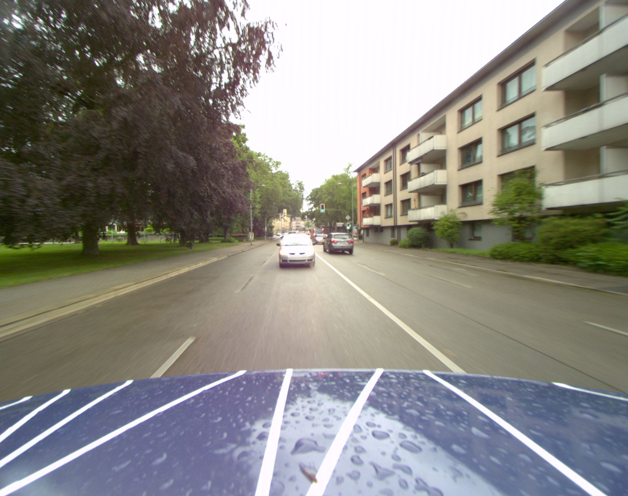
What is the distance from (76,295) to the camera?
21.6ft

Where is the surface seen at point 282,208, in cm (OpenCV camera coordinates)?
(-771, -934, 6229)

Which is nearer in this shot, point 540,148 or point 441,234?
point 540,148

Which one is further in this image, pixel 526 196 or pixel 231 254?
pixel 231 254

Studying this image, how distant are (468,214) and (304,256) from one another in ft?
44.6

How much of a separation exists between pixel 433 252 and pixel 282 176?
56840mm

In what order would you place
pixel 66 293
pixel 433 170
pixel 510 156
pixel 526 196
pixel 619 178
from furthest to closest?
pixel 433 170 > pixel 510 156 > pixel 526 196 > pixel 619 178 > pixel 66 293

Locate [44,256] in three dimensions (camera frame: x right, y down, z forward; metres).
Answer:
(-19.23, 0.60, 17.34)

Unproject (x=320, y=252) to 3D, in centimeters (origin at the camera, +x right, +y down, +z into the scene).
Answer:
(38, 33, 2281)

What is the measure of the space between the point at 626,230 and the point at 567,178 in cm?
312

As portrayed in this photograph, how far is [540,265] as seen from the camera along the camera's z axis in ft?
42.9

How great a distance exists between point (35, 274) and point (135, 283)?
541 cm

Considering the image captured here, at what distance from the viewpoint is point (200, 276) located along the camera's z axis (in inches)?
423

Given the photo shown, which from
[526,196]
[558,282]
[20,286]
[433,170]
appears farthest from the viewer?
[433,170]

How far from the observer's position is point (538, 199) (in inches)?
542

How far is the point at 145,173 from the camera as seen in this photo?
999 cm

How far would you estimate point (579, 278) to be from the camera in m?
10.3

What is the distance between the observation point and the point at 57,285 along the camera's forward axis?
25.1 ft

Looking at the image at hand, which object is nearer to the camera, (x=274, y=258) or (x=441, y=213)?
(x=274, y=258)

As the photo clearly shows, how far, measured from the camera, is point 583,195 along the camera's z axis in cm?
1180

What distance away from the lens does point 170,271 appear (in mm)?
11092

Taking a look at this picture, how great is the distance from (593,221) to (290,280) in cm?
1352

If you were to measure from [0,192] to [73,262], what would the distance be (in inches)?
299
